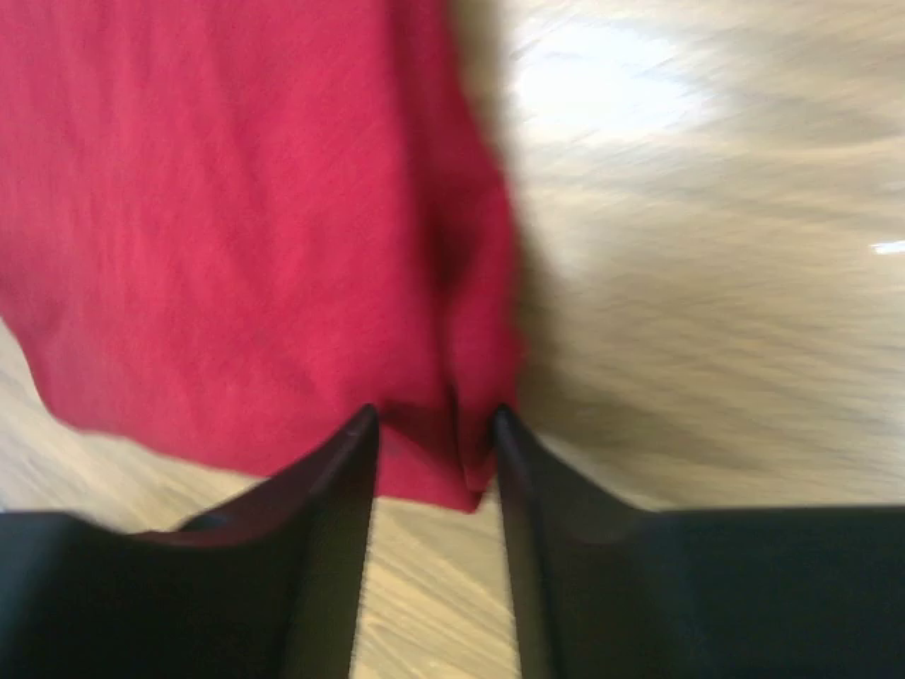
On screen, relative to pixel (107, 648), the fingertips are higher.
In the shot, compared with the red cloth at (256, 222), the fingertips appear lower.
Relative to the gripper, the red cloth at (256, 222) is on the left.
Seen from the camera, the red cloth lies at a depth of 15.4 cm.
